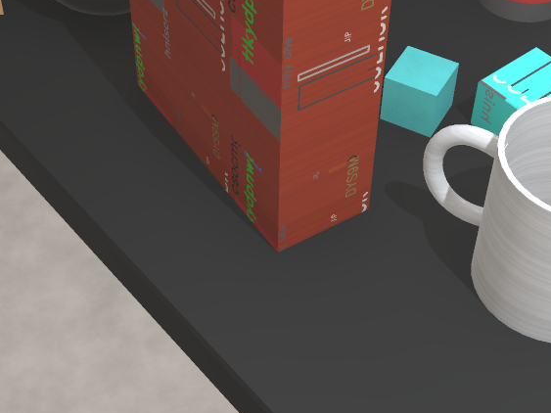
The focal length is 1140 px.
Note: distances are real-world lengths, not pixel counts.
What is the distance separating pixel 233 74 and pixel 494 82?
0.549ft

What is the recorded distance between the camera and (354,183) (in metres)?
0.59

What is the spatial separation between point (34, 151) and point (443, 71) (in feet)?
0.78

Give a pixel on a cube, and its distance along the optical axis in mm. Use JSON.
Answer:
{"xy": [419, 91], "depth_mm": 637}

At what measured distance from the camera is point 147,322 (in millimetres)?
1480

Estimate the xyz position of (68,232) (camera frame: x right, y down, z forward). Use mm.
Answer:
(-288, 36, 1583)

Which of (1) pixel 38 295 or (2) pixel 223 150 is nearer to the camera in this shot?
(2) pixel 223 150

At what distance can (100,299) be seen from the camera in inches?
59.22

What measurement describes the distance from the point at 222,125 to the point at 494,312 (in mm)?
168

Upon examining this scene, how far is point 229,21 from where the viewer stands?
0.53 metres

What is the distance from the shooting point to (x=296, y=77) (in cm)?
51.2

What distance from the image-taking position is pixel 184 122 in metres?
0.64

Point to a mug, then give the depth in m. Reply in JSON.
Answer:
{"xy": [547, 247], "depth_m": 0.515}

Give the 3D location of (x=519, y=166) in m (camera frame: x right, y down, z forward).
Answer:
(0.123, -0.020, 0.576)

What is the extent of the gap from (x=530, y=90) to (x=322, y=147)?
0.15 meters

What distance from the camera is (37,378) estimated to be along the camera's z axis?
1.42 meters

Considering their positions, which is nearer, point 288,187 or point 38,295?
point 288,187

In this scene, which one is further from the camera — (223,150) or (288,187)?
(223,150)

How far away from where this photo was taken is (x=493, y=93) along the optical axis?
24.99 inches
